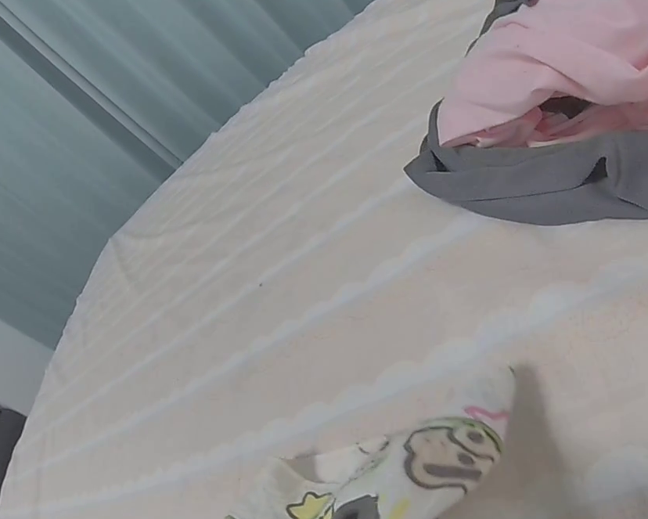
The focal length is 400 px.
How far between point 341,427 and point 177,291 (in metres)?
0.37

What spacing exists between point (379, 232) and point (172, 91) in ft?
4.21

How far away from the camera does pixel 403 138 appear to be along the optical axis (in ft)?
1.11

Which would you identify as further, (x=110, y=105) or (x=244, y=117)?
(x=110, y=105)

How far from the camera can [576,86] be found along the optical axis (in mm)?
152

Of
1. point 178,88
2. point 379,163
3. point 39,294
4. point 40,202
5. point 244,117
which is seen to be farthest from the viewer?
point 39,294

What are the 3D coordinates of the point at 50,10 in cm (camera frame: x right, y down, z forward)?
(-90.7, -81.5, 108.9)

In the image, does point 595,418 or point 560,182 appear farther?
point 560,182

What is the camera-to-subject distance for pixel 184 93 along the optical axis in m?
1.30

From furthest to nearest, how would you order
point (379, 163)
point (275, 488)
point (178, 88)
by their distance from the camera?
point (178, 88)
point (379, 163)
point (275, 488)

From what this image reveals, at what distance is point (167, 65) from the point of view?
1.24 metres

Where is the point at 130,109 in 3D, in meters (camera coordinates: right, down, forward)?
(-0.683, -0.524, 1.330)

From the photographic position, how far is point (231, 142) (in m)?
0.84

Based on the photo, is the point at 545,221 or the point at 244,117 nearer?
the point at 545,221

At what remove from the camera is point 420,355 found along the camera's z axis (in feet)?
0.63

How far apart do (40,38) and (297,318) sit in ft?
4.93

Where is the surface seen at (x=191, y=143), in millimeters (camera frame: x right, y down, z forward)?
(-479, -416, 1419)

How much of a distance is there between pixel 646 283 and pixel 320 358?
0.591 ft

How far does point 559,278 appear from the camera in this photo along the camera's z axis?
16.3 centimetres

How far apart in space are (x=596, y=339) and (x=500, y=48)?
0.14 meters

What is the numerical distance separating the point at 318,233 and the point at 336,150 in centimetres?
12.8

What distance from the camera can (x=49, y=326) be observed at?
78.58 inches

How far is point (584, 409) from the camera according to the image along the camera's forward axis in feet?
0.40
